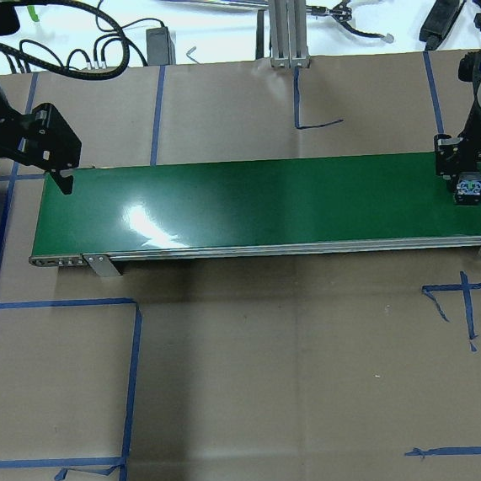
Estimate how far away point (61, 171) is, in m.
0.560
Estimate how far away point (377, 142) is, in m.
0.992
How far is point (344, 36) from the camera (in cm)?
121.3
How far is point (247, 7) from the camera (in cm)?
123.2
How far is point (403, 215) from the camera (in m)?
0.853
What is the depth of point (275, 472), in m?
0.777
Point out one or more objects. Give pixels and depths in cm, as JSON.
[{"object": "black power adapter", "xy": [161, 48], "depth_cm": 120.8}]
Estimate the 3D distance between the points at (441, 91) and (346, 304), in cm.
44.5
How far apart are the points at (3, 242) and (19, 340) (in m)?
0.182
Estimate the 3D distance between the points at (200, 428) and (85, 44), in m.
0.876
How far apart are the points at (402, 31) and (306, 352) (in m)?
0.754
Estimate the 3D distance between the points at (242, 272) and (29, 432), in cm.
37.9
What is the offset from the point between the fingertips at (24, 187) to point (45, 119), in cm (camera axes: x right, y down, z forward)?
6.1, -3.9, -9.7
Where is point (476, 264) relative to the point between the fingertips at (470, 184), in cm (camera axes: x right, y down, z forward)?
2.0, 11.4, 3.4
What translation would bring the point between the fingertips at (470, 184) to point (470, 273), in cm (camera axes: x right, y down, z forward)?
0.8, 12.9, 2.6
